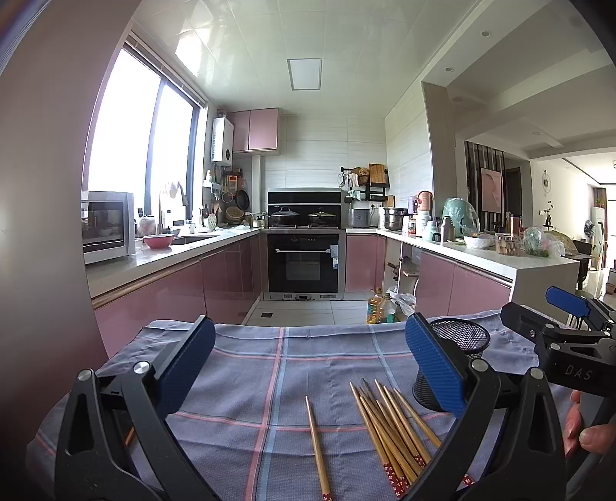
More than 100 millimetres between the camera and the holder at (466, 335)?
yes

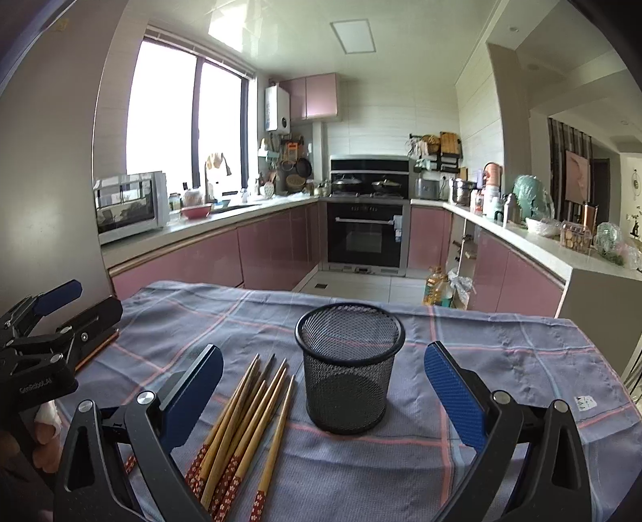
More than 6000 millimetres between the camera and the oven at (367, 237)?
no

